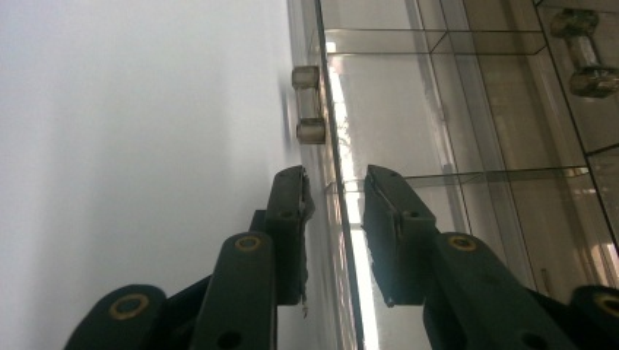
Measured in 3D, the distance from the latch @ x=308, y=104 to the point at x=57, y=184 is 10.8 centimetres.
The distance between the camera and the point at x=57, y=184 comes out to 12.7 centimetres.
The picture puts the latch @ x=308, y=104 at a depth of 14.0 centimetres.
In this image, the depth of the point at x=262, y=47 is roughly 15.6 centimetres.
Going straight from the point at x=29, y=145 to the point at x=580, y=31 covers 22.2 centimetres.
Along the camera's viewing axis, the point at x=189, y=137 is 13.9 centimetres out.
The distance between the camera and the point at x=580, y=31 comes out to 12.0 centimetres.
